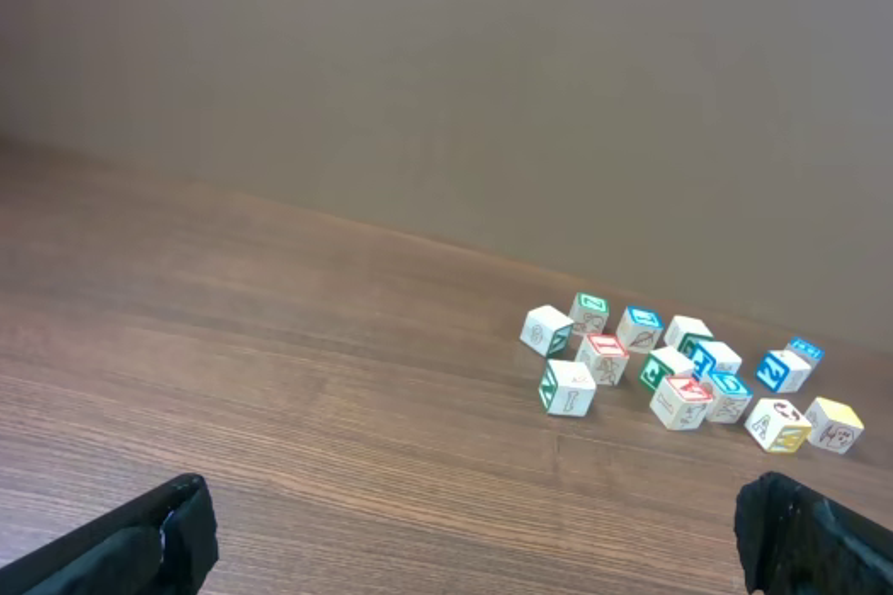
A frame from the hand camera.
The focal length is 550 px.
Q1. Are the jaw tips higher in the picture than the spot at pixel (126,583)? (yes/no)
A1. Yes.

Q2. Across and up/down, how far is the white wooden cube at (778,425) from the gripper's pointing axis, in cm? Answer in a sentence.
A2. In the gripper's frame, pointing the fingers straight at the white wooden cube at (778,425) calls for a shift of 22.4 centimetres right and 19.5 centimetres down.

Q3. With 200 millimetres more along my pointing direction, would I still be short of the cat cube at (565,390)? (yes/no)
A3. Yes

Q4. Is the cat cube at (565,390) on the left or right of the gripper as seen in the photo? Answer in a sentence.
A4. To grasp the cat cube at (565,390), the jaws have to slide right.

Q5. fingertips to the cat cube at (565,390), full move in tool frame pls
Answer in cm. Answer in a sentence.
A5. The TCP reaches the cat cube at (565,390) after a tool-frame translation of 5.6 centimetres right, 15.5 centimetres down and 25.8 centimetres forward.

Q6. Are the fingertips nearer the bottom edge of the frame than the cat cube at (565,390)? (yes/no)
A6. Yes.

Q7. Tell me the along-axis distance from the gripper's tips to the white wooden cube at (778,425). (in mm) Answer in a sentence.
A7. The approach-axis offset between the TCP and the white wooden cube at (778,425) is 268 millimetres.

